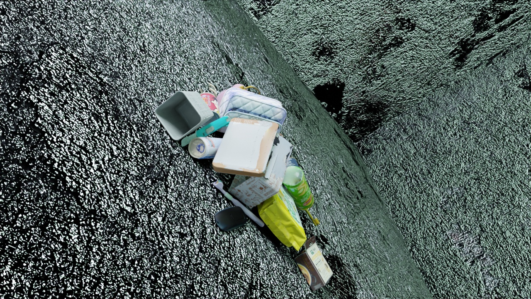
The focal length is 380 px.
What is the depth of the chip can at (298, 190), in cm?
123.3
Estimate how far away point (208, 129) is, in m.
0.977
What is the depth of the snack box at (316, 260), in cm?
109.8
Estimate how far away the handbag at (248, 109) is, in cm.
112.0
